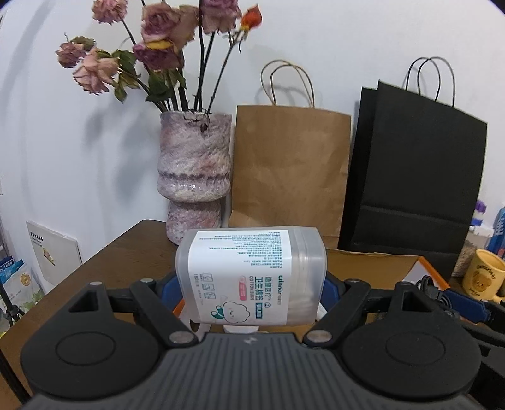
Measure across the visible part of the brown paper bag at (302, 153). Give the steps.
Physical size: about 20.5 cm
Edges: (234, 147), (348, 158)
Apparent size = sqrt((348 - 234)^2 + (158 - 147)^2) = 115 px
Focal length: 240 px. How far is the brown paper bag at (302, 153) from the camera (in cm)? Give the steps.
Depth = focal length * physical size / apparent size = 240 * 20.5 / 115 = 42.8 cm
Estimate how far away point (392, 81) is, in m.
0.359
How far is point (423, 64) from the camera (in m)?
0.326
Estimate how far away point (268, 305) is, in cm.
11.5
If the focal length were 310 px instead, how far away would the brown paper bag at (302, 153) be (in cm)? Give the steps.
Depth = focal length * physical size / apparent size = 310 * 20.5 / 115 = 55.3 cm
